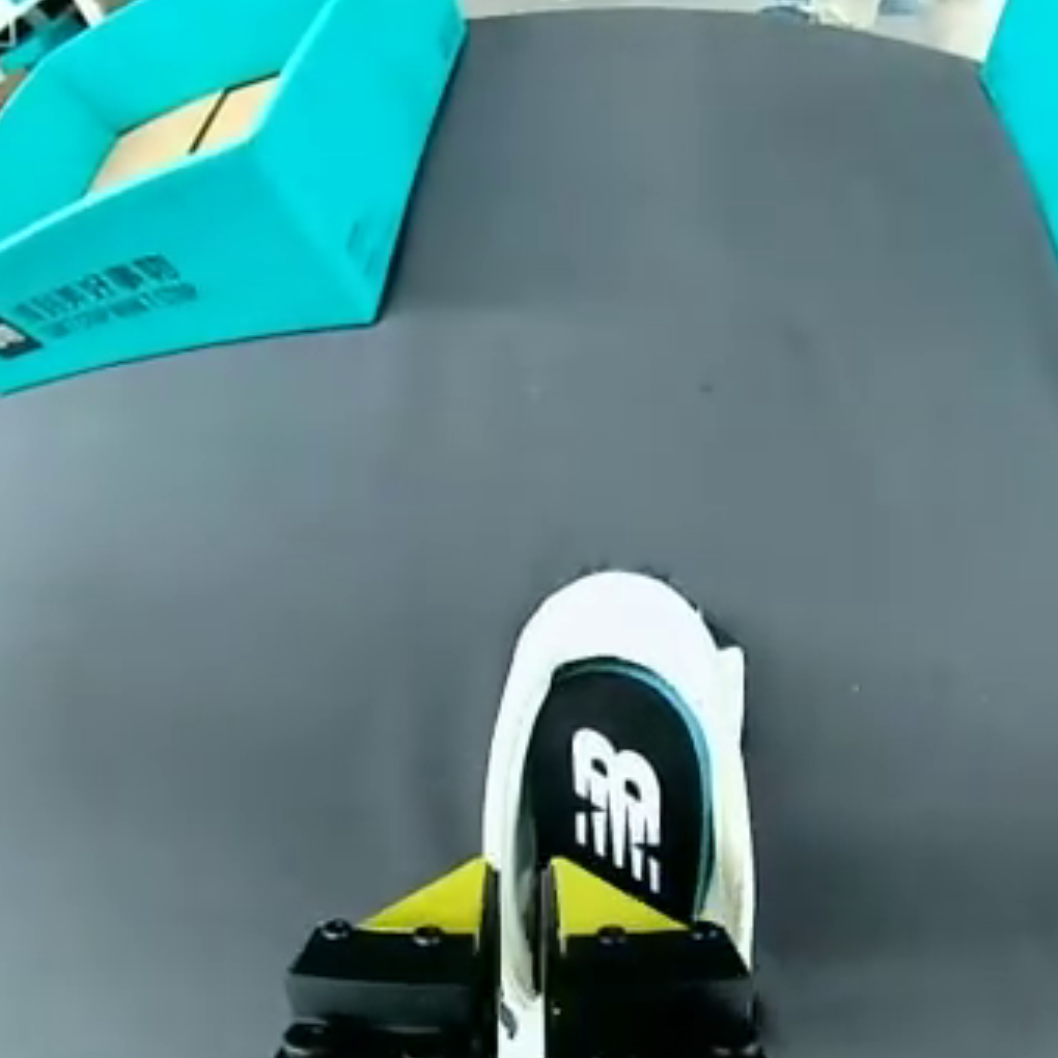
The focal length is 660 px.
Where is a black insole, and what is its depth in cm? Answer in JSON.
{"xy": [617, 807], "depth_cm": 18.6}
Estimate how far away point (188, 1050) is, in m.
0.28
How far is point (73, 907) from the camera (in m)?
0.30
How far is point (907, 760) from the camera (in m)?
0.24
